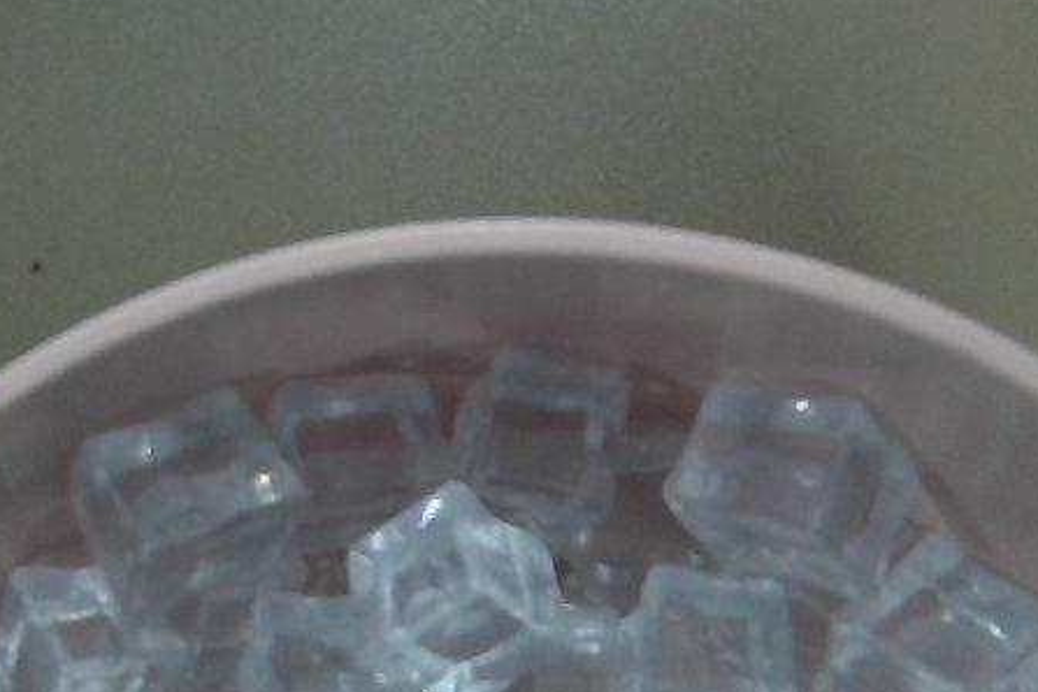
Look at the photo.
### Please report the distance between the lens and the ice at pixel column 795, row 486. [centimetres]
Its depth is about 13.8 cm.

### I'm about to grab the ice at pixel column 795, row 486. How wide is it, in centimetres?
Around 2.9 cm, I'd say.

